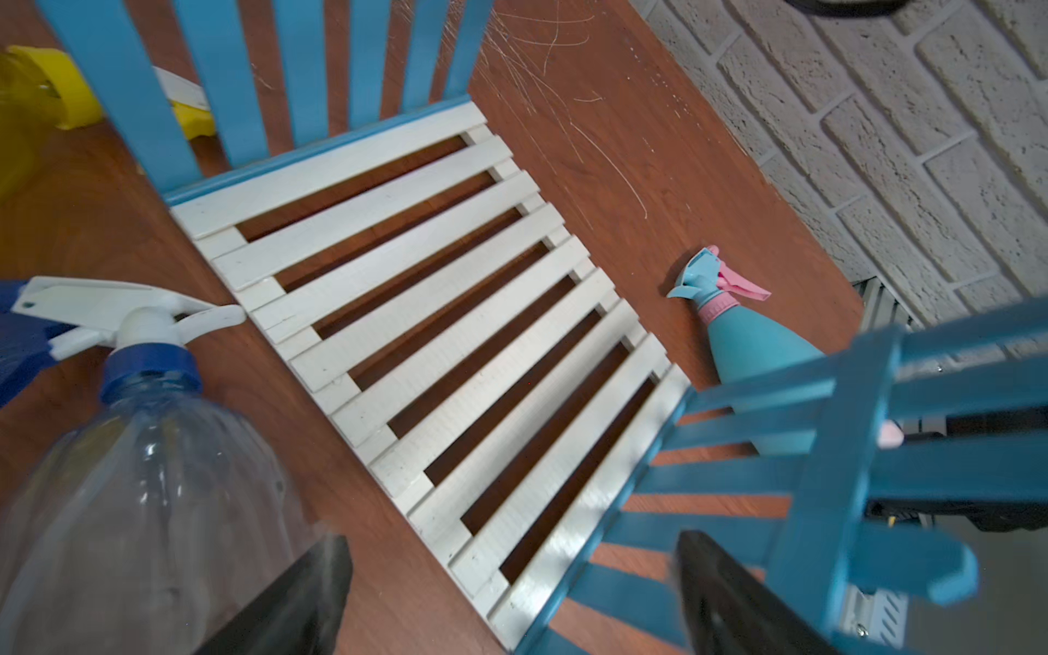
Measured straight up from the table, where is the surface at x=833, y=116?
~7.0 cm
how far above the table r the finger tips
~12.6 cm
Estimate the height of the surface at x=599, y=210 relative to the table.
~0.0 cm
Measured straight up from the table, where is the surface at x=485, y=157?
~1.6 cm
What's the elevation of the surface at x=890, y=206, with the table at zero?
~5.7 cm
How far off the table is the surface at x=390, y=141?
~1.7 cm
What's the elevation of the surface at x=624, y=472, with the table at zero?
~1.6 cm
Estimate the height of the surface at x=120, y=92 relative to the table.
~7.4 cm
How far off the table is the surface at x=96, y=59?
~8.7 cm
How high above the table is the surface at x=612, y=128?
~0.0 cm
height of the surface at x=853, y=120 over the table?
~8.1 cm
